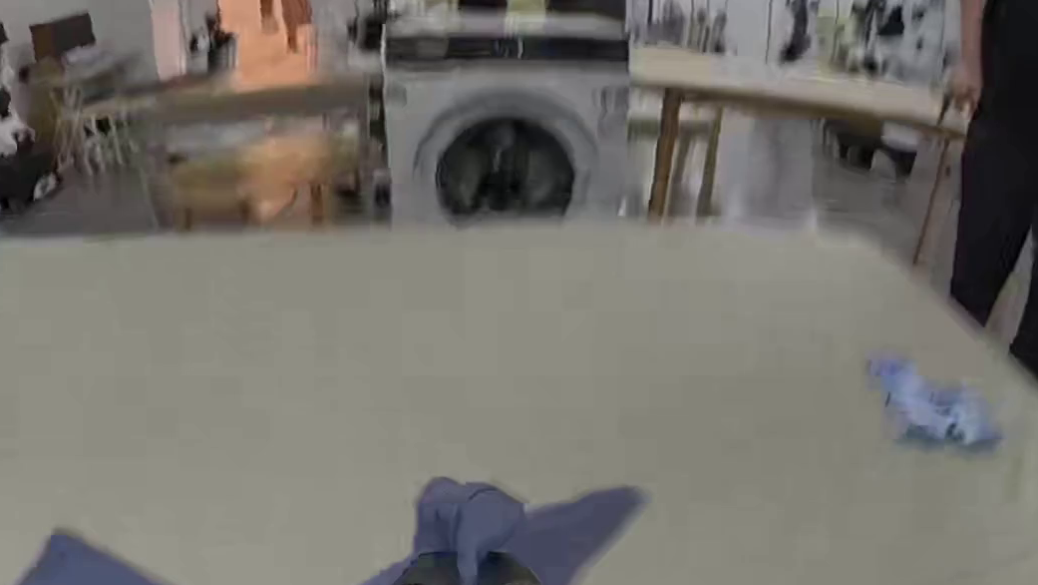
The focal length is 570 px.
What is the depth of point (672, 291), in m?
0.697
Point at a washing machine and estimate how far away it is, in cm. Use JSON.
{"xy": [502, 106], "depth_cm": 127.3}
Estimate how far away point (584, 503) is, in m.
0.409
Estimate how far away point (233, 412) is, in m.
0.501
